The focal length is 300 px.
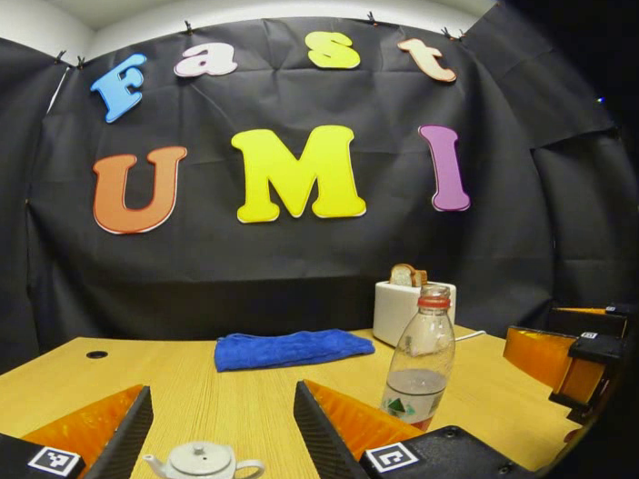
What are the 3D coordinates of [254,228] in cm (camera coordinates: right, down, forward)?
(-17.0, -3.4, 75.7)

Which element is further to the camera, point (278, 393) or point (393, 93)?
point (393, 93)

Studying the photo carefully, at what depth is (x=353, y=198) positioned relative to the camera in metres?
0.801

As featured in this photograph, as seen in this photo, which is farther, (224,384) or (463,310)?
(463,310)

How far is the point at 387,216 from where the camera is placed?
80.1cm

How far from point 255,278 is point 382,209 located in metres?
0.408

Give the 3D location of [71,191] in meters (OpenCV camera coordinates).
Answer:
(-0.767, -0.209, 0.670)

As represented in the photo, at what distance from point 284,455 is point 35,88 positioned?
146.1 cm

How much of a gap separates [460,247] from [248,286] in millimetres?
644

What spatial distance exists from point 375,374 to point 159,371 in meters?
0.424

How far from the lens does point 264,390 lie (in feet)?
1.371

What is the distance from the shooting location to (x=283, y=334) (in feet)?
2.400

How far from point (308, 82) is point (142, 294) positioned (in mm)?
937

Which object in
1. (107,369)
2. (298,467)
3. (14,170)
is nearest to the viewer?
(298,467)

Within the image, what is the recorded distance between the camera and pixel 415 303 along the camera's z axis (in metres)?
0.559

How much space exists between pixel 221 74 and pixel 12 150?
80.6cm

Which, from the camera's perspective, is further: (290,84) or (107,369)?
(290,84)

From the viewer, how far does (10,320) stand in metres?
0.449

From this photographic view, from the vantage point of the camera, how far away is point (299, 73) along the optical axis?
0.881 meters

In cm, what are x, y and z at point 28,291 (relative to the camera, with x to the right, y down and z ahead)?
(-88.4, 16.3, 54.7)

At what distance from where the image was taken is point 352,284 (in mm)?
770

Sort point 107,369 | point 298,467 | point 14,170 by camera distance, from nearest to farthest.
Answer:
1. point 298,467
2. point 107,369
3. point 14,170

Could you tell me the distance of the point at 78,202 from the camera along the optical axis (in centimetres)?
67.2
